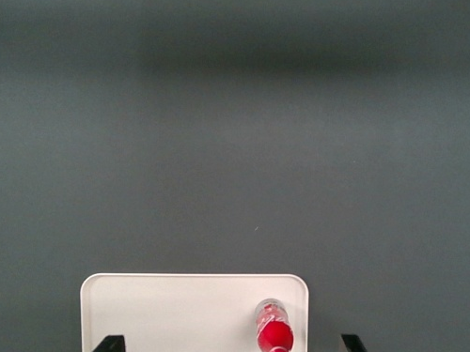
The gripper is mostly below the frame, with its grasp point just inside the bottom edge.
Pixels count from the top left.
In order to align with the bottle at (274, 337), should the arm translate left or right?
right
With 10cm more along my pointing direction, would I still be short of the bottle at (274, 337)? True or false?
true
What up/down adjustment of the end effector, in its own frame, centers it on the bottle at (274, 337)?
13.9cm down
